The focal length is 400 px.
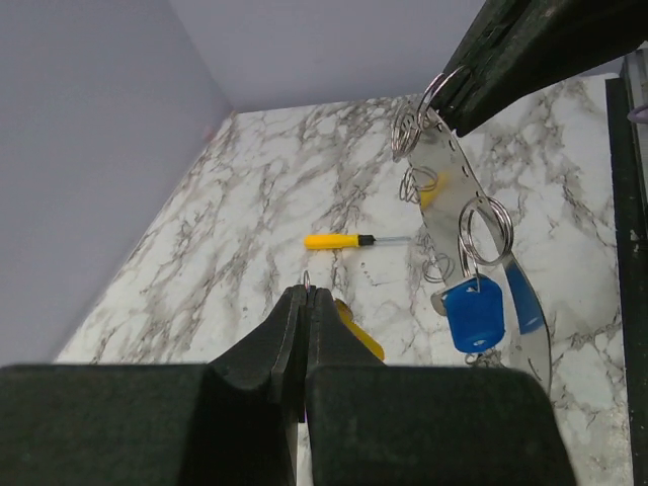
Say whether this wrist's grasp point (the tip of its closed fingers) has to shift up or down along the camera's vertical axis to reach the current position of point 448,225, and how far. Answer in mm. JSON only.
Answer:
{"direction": "up", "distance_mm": 27}

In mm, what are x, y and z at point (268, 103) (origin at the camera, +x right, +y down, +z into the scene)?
(-129, -317, 872)

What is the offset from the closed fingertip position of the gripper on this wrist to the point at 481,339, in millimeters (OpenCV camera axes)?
(65, 16, 1)

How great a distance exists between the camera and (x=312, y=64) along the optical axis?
759 millimetres

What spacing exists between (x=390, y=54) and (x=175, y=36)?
0.416 meters

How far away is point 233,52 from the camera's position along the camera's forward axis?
2.605ft

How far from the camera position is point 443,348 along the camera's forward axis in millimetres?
408

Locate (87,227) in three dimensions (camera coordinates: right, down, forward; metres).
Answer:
(-0.387, -0.033, 0.635)

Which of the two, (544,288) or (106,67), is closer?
(544,288)

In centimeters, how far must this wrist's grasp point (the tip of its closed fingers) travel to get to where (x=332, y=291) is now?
35.2

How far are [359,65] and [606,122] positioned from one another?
412 mm

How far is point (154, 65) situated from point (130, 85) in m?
0.072

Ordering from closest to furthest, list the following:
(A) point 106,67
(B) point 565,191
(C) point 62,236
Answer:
(B) point 565,191 → (C) point 62,236 → (A) point 106,67

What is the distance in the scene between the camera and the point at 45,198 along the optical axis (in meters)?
0.575

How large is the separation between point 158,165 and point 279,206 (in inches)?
11.19

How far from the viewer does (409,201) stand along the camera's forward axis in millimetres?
546

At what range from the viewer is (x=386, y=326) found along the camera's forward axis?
44.5 cm

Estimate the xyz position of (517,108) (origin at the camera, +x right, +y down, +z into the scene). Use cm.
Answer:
(28.7, -20.9, 59.2)

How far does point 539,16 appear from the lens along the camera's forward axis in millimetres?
110

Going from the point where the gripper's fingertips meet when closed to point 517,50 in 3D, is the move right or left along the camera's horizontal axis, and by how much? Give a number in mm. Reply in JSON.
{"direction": "right", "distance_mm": 63}

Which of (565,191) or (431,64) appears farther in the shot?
(431,64)

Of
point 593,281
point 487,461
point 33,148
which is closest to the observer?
point 487,461

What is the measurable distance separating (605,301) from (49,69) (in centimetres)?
76.5

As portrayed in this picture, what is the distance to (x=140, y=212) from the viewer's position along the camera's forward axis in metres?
0.720

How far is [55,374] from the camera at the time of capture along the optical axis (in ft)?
0.110

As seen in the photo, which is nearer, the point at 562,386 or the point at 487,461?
the point at 487,461
